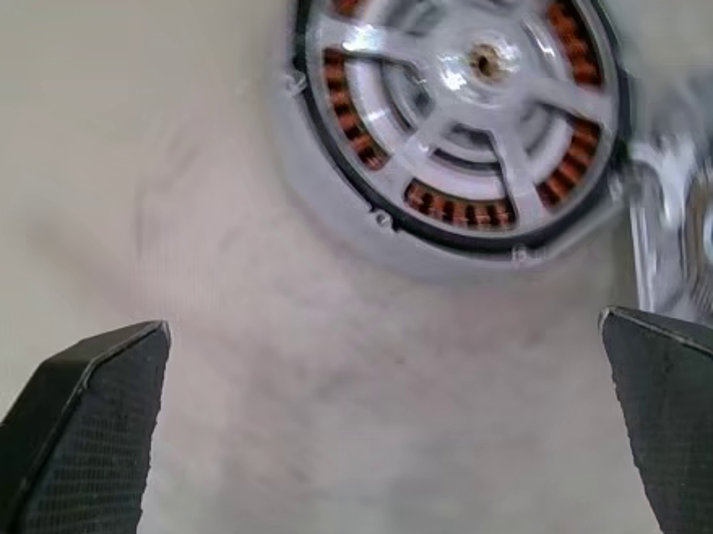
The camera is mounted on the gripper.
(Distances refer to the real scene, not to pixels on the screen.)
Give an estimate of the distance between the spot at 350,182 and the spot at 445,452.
7.2 centimetres
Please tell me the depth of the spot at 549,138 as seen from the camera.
16.8 centimetres
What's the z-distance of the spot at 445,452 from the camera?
16.3 centimetres
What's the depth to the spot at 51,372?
7.3 centimetres
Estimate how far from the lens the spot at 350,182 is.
15.4 centimetres
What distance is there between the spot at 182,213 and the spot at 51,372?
8.3 centimetres
